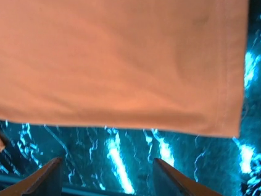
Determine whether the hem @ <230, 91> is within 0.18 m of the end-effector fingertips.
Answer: Yes.
